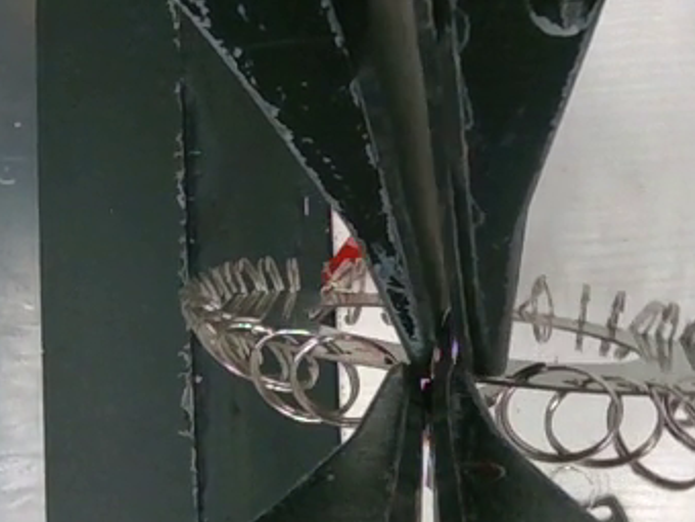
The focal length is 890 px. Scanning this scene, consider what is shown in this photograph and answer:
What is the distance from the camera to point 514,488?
9.0cm

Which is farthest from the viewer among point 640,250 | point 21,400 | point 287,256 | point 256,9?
point 21,400

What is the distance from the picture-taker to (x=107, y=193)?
1.240 ft

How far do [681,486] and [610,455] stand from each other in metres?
0.028

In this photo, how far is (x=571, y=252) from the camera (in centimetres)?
33.1

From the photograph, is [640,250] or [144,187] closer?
[640,250]

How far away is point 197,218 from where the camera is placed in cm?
36.8

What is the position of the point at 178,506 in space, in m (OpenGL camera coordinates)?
(-0.067, -0.099, -0.363)

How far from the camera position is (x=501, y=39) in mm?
94

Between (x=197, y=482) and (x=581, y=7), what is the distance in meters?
0.306

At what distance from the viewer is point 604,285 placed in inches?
12.88

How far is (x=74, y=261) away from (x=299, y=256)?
9.7 cm

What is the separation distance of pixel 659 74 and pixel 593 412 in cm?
13.1

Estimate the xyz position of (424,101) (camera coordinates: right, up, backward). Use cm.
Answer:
(1.0, 2.1, -11.6)

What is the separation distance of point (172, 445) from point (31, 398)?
0.214ft

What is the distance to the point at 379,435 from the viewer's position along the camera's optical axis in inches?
4.28

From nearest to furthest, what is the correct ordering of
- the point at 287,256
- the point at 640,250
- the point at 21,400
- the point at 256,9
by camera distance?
the point at 256,9
the point at 640,250
the point at 287,256
the point at 21,400

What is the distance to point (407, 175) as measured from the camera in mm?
117

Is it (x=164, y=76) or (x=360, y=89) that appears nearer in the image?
(x=360, y=89)

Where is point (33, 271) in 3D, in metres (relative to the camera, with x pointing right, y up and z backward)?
(-0.130, -0.004, -0.384)

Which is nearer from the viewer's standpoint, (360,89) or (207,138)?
(360,89)

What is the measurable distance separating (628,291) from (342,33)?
25.6 cm

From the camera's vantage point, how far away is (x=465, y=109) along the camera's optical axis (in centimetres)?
10.5
